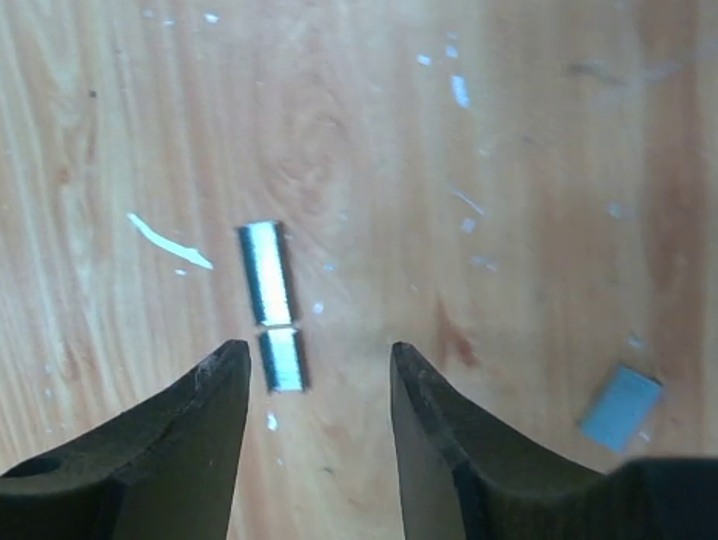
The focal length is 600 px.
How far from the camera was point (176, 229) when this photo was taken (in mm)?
201

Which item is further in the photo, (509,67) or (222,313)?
(222,313)

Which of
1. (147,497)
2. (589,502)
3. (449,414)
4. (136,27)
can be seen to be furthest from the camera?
(136,27)

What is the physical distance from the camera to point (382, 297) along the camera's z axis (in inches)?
7.49

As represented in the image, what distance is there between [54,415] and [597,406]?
20.0 centimetres

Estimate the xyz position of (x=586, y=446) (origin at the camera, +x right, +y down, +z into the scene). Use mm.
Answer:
(70, 55, 186)

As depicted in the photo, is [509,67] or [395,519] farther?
[395,519]

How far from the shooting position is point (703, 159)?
16.1 cm

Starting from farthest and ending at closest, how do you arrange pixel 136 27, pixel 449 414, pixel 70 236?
pixel 70 236 → pixel 136 27 → pixel 449 414

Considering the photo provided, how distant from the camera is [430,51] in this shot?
0.170 metres

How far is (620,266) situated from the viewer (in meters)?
0.172

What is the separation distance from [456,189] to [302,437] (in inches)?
3.95

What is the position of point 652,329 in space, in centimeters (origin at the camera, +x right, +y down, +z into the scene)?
(8.4, 1.7, 17.3)

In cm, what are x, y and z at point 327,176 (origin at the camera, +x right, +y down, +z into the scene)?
(-1.0, -2.9, 18.5)

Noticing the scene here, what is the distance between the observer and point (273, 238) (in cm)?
19.3

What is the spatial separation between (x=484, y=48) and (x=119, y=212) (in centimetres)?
13.0

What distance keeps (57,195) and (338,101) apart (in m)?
0.108

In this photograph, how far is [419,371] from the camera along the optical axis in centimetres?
12.3

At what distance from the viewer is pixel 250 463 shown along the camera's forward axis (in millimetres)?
216

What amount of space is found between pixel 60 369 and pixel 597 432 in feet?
0.632

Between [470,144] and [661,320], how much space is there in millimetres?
74

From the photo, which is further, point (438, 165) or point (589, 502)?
point (438, 165)

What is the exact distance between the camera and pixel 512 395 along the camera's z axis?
0.188m
